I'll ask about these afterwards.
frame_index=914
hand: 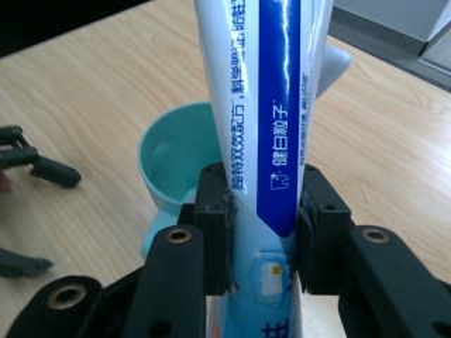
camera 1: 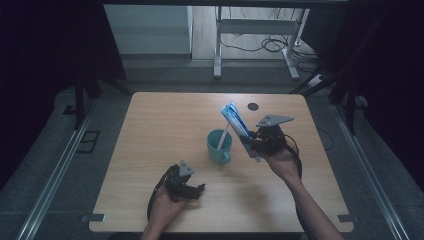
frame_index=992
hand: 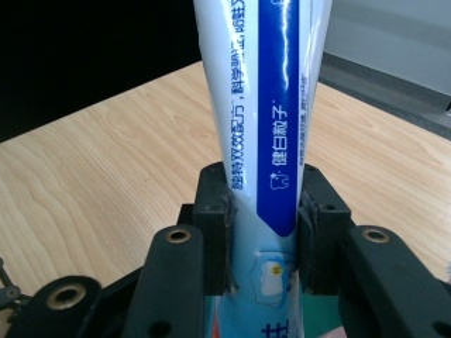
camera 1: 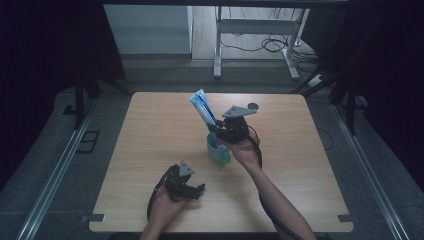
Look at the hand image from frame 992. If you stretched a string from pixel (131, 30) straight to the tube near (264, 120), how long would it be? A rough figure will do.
65 cm
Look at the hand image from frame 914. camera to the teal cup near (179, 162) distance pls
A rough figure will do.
24 cm
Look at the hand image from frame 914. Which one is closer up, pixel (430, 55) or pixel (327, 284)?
Pixel (327, 284)
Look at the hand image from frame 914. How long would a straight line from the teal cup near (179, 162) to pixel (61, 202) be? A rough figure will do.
13 cm
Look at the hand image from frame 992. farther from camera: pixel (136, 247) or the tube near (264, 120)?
Pixel (136, 247)
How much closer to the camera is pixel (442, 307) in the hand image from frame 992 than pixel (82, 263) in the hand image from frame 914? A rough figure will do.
21 cm
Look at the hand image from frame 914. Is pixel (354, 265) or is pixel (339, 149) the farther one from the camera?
Pixel (339, 149)
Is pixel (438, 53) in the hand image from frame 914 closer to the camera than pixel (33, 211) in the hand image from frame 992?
No
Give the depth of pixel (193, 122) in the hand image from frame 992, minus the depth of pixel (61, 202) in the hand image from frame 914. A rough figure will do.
10 cm
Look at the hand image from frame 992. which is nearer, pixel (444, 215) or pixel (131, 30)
Pixel (444, 215)
